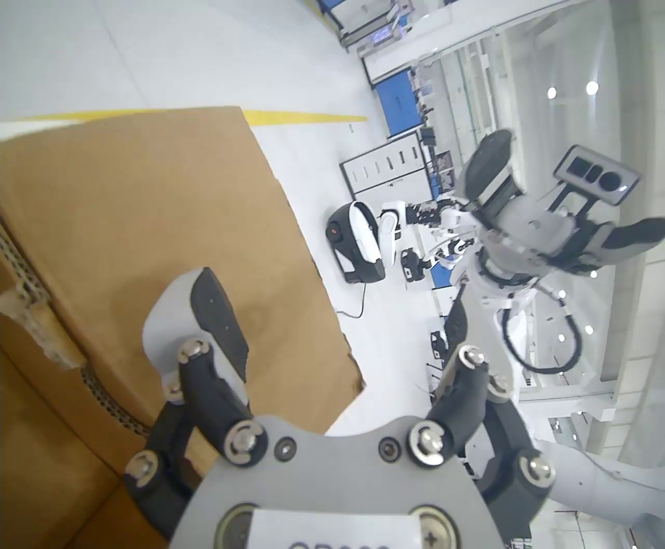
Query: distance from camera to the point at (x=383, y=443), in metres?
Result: 0.06
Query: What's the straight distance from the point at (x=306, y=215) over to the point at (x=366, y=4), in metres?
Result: 4.29
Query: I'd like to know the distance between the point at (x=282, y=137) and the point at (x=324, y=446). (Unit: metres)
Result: 2.13
